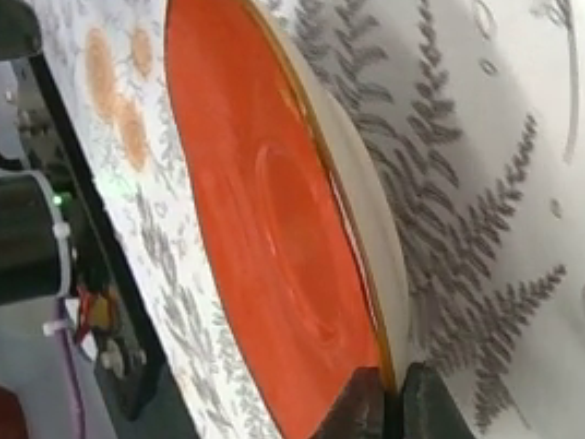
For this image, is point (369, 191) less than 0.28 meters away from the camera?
Yep.

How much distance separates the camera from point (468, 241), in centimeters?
Around 17.8 centimeters.

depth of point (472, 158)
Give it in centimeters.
17.3 centimeters or so.

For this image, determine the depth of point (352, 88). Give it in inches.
Looks like 8.2 inches.

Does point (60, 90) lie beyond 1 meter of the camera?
Nope.

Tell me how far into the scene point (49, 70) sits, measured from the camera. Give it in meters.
Somewhere near 0.467 meters.

